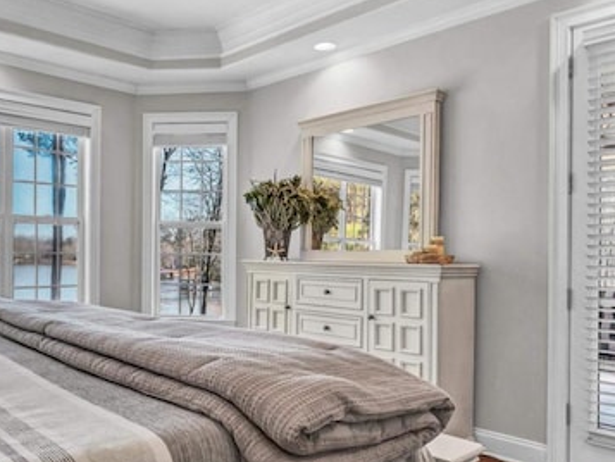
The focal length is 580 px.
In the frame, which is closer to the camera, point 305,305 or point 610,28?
point 610,28

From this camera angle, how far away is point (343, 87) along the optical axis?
424cm

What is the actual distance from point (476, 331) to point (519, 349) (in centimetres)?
25

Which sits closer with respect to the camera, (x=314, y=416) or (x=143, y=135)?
(x=314, y=416)

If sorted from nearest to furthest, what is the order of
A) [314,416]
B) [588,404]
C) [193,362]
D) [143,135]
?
[314,416]
[193,362]
[588,404]
[143,135]

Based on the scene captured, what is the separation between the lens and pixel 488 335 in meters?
3.44

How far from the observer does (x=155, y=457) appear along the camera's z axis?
2.98 ft

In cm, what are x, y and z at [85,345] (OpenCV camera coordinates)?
(-60, 31, 147)

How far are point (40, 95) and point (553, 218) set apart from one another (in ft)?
11.6

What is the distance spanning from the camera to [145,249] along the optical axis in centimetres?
478

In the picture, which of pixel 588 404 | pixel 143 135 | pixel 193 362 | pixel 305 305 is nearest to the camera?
pixel 193 362

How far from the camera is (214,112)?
4828 mm

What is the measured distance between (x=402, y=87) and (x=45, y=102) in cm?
261

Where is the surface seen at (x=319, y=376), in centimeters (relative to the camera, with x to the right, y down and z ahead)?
(2, 29, 116)

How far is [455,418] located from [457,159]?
4.90 feet

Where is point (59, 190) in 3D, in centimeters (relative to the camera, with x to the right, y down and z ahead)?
(-199, -33, 438)

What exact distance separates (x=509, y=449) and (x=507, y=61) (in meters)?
2.13

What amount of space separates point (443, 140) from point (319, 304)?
1264 millimetres

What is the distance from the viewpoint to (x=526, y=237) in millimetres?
3335

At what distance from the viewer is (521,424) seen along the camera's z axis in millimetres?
3272

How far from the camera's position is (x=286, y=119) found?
457cm

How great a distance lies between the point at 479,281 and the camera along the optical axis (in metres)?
3.50

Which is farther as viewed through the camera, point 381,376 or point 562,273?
point 562,273
